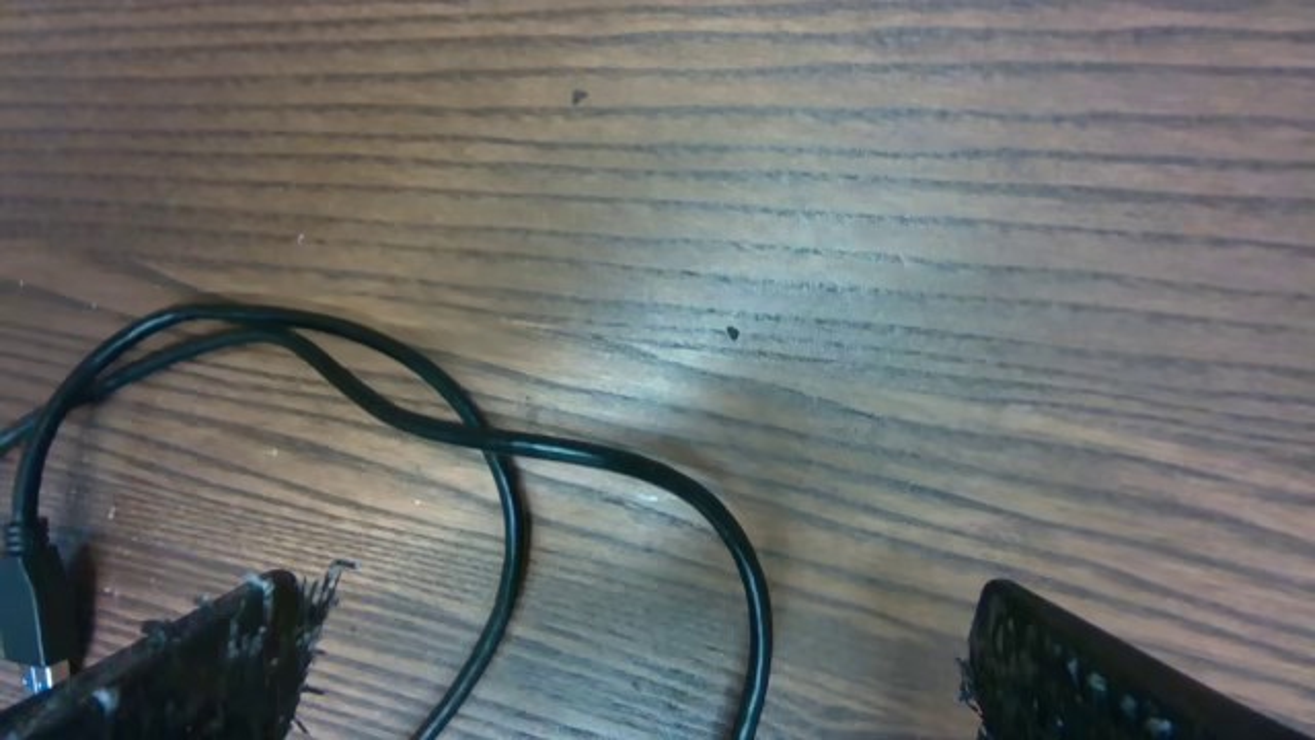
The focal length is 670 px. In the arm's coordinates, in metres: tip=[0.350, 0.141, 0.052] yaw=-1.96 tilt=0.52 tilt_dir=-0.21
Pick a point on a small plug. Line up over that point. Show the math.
Small plug: pixel (38, 638)
Going straight down, the gripper lands at: (677, 536)
Gap right in the picture ≈ -0.156 m
Gap up in the picture ≈ -0.027 m
Picture right, in the arm's axes = (cos(yaw), sin(yaw)) = (cos(-1.96), sin(-1.96)) = (-0.379, -0.925)
Picture up, in the arm's axes = (-sin(yaw), cos(yaw)) = (0.925, -0.379)
Move = gap right × picture right + gap up × picture up = -0.156 × (-0.379, -0.925) + (-0.027) × (0.925, -0.379) = (0.034, 0.155) m
Goal = tip + move = (0.350, 0.141) + (0.034, 0.155) = (0.384, 0.296) m
Distance to move = √(0.034² + 0.155²) = 0.159 m
Lined up before the move (within 0.02 m)? 0.159 ≥ 0.02, so no
